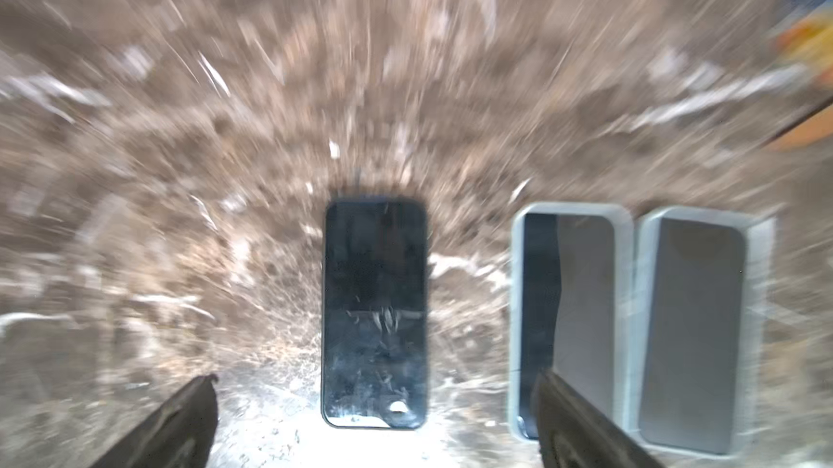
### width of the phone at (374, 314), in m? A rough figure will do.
0.08

